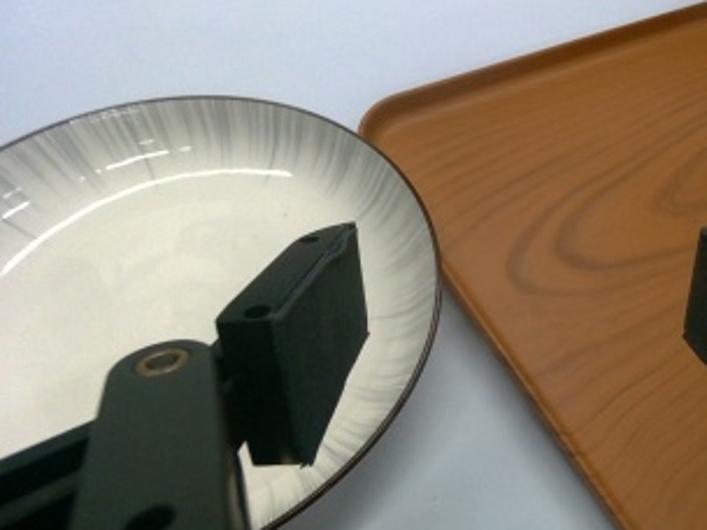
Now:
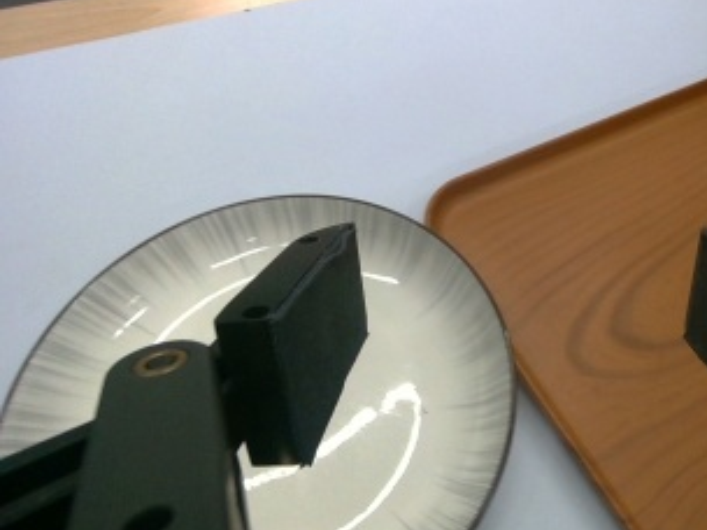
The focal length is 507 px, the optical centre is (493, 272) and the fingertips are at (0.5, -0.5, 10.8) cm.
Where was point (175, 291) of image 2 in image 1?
[63, 192]
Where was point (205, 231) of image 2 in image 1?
[104, 130]
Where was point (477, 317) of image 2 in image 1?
[405, 226]
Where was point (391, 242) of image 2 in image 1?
[318, 150]
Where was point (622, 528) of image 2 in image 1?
[555, 441]
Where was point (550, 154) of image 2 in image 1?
[497, 79]
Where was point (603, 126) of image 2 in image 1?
[554, 54]
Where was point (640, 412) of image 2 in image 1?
[582, 330]
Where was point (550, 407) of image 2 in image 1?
[484, 322]
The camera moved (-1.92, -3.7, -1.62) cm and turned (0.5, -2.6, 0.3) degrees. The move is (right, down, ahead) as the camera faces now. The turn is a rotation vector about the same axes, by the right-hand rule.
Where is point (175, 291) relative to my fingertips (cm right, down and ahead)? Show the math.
Same point in image 1: (63, 192)
Lens distortion: small
With the camera's turn undone = (63, 192) rotated by (-0.5, 2.6, -0.3) degrees = (101, 201)
Shift in y = 201 - 291 = -90 px
Pixels from centre = 201 - 272 = -71 px
Depth = (focal length * move down - pixels from centre * move ahead) / shift = (507 * (-3.7) - (-71) * (-1.62)) / (-90) = (-1875.9 - 115.02) / (-90) = -1990.92 / (-90) = 22.1 cm
Right of the camera ≈ -14.0 cm
Down from the camera ≈ 0.9 cm
Offset = (right, down, depth) - fingertips = (-14.0, 0.9, 22.1) - (0.5, -0.5, 10.8) = (-14.5, 1.4, 11.3) cm
If I closed now, would that point be between the fingertips? no
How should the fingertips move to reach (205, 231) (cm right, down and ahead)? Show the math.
Same point in image 1: (104, 130)
Lens distortion: small
With the camera's turn undone = (104, 130) rotated by (-0.5, 2.6, -0.3) degrees = (139, 141)
Shift in y = 141 - 231 = -90 px
Pixels from centre = 141 - 272 = -131 px
Depth = (focal length * move down - pixels from centre * move ahead) / shift = (507 * (-3.7) - (-131) * (-1.62)) / (-90) = (-1875.9 - 212.22) / (-90) = -2088.12 / (-90) = 23.2 cm
Right of the camera = (x - centre x) * depth / focal length = (205 - 493) * 23.2 / 507 = -13.2 cm
Down from the camera = (y - centre y) * depth / focal length = (231 - 272) * 23.2 / 507 = -1.9 cm
Offset = (right, down, depth) - fingertips = (-13.2, -1.9, 23.2) - (0.5, -0.5, 10.8) = (-13.7, -1.4, 12.4) cm
If I closed now, would that point be between the fingertips? no
